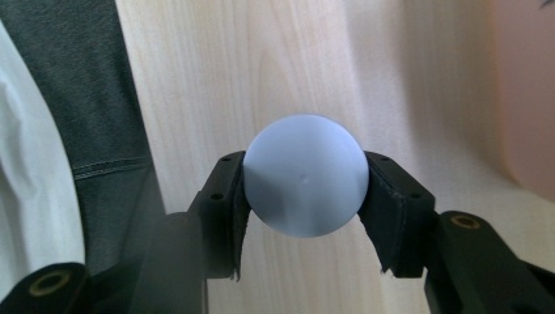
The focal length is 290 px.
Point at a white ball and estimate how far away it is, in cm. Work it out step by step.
Position in the image: (305, 164)
Endpoints: (245, 175), (368, 175)
Size in pixels = 368 - 245 = 123 px
True size ≈ 3.9 cm
Distance from the camera = focal length · true size / size in pixels = 290 · 3.9 / 123 = 9.2 cm
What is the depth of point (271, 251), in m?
0.155
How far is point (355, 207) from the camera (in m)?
0.090
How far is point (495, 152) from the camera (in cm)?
13.3
